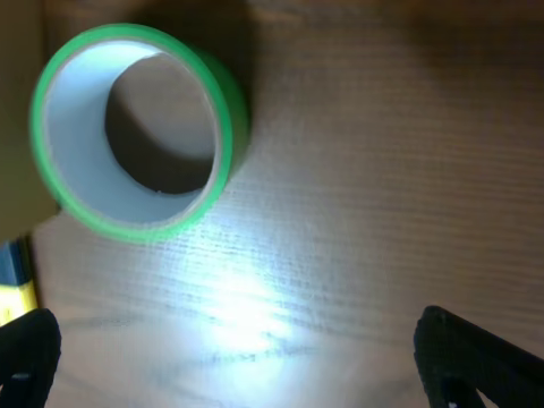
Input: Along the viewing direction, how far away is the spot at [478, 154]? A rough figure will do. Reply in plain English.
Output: Roughly 19 cm.
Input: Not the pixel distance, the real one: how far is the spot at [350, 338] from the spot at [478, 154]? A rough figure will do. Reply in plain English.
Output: It comes to 12 cm.
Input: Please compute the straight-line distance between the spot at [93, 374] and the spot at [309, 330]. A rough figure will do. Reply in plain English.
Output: Roughly 16 cm.
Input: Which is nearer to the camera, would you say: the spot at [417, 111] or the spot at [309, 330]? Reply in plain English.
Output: It's the spot at [417, 111].
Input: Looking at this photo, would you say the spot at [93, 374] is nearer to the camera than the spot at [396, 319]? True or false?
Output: false
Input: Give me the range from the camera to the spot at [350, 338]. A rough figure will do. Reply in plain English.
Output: About 22 cm.
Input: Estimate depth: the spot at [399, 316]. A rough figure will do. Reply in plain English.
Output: About 21 cm.
